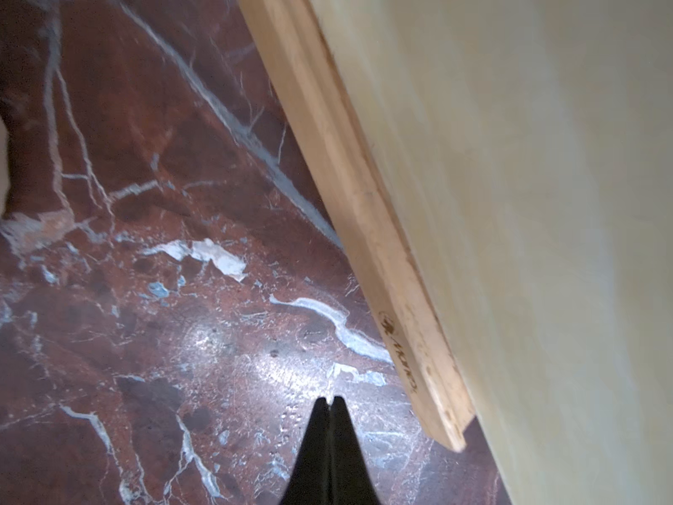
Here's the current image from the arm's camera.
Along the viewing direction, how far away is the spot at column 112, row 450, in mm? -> approximately 160mm
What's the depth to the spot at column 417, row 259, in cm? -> approximately 11.6cm
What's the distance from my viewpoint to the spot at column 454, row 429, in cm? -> approximately 12.1cm
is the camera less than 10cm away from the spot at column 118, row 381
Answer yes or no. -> no
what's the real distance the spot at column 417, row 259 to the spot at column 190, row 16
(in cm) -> approximately 15.9cm
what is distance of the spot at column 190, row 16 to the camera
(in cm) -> approximately 14.1cm
